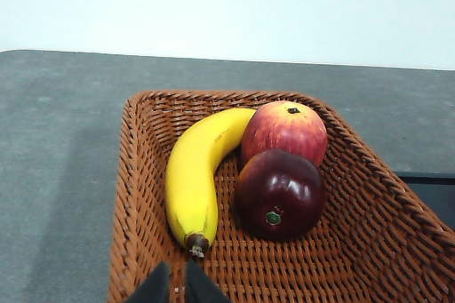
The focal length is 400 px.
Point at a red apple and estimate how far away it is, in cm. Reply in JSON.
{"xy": [288, 126], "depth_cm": 31.9}
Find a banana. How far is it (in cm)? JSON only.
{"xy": [191, 204], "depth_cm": 26.9}
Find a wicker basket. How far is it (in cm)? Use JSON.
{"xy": [353, 296], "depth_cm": 25.9}
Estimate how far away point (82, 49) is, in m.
0.70
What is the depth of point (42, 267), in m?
0.28
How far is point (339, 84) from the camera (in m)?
0.63
